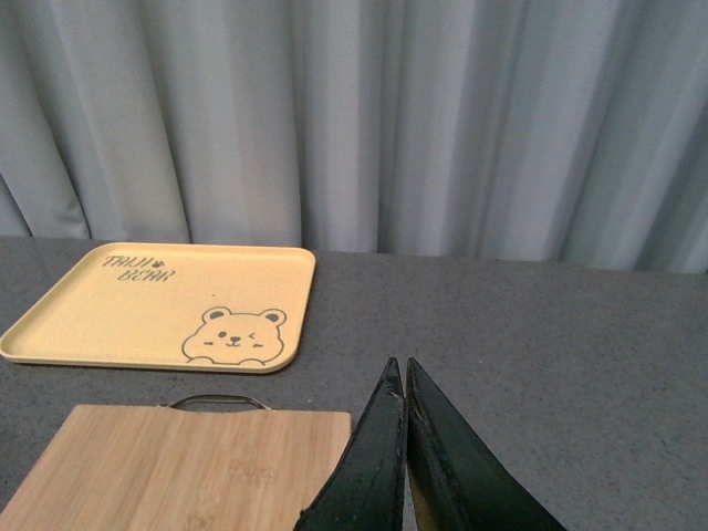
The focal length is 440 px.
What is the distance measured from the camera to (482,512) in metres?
0.059

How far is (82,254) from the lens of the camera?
0.611 metres

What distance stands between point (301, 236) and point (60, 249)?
343 mm

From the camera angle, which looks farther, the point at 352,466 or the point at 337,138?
the point at 337,138

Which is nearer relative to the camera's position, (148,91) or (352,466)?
(352,466)

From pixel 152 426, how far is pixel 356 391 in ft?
0.577

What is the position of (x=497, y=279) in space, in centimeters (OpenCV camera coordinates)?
(18.6, 1.1, 57.3)

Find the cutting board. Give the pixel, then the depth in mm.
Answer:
(177, 469), 326 mm

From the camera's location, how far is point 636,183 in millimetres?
552

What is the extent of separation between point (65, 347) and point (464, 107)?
0.512 m

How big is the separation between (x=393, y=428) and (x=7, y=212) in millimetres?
754

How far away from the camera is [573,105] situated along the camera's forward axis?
501 mm

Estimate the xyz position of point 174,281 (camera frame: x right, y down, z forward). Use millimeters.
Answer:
(-228, 14, 556)

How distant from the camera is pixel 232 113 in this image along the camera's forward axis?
1.674ft

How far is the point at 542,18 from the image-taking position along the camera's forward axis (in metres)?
0.481

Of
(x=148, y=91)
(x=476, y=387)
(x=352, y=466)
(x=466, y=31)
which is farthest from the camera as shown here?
(x=148, y=91)

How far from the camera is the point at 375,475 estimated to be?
0.215 ft

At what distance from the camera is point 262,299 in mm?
524
